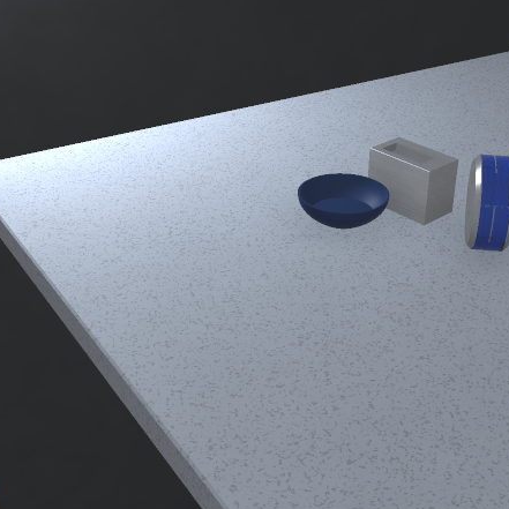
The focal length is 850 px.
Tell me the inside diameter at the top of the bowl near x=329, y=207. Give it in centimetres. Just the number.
8.4

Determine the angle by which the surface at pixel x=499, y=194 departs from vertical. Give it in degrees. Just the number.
36

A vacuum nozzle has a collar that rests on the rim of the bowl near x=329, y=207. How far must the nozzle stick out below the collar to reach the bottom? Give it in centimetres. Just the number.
2.1

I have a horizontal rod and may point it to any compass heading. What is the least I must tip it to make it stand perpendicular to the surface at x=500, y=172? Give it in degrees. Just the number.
65

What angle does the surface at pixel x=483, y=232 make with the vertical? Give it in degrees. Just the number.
12

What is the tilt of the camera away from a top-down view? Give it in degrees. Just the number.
60

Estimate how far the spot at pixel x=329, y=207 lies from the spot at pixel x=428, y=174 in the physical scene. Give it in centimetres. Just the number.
10.3

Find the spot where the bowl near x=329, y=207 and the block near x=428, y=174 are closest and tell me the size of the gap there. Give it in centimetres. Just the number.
0.4

